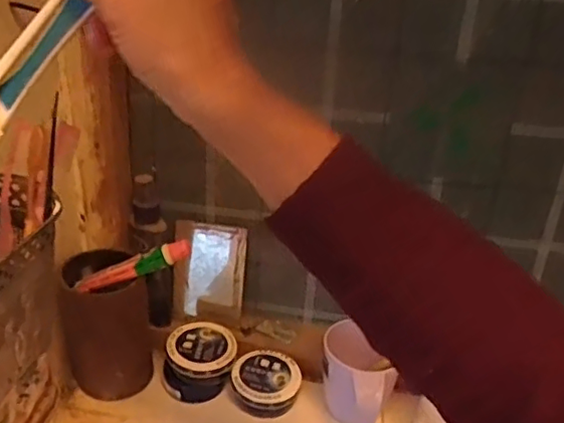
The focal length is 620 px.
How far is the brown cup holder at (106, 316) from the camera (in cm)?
63.3
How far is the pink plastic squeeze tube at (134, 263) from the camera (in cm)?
60.0
